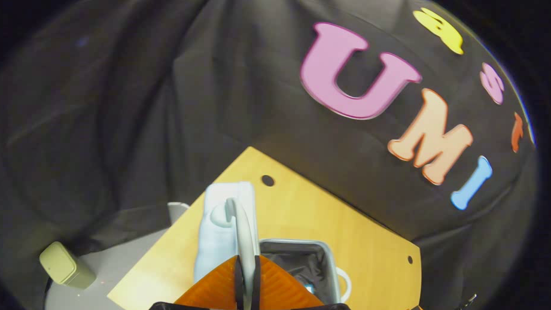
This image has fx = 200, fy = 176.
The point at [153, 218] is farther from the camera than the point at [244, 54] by 26 cm.
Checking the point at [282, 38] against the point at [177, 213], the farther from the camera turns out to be the point at [177, 213].
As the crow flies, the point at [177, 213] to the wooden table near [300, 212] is 83 cm.
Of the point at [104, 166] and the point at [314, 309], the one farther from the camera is the point at [104, 166].
